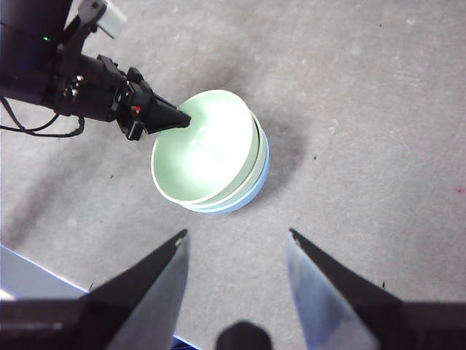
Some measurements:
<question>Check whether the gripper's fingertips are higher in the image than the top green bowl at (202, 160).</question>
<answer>No.</answer>
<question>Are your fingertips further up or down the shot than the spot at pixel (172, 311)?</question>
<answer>Up.</answer>
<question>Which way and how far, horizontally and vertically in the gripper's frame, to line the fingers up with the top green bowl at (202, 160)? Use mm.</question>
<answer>46 mm left / 62 mm down.</answer>
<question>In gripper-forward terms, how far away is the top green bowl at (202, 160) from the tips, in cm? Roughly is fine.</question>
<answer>Roughly 29 cm.</answer>
